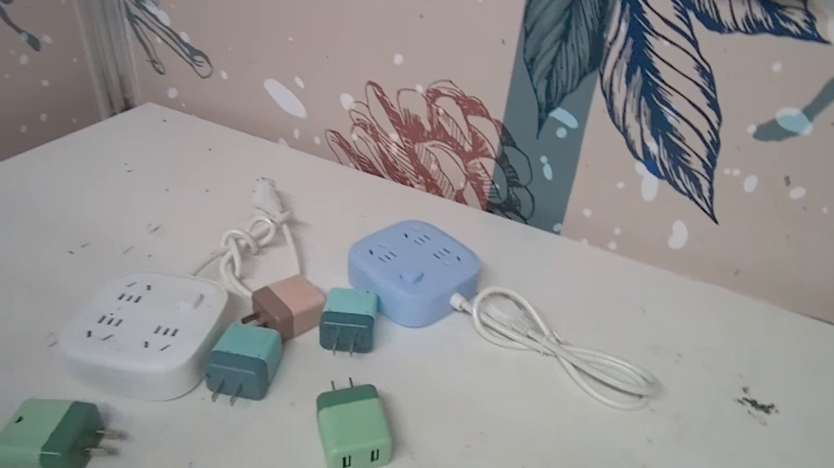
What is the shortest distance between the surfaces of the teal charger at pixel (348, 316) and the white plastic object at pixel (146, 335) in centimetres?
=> 6.8
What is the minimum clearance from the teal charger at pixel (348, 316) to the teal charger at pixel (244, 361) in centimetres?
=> 3.4
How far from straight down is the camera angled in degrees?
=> 58
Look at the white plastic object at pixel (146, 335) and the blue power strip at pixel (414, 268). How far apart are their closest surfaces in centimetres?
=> 10.6
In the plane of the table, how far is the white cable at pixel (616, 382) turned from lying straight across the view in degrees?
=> 34
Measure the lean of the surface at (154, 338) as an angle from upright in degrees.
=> 90
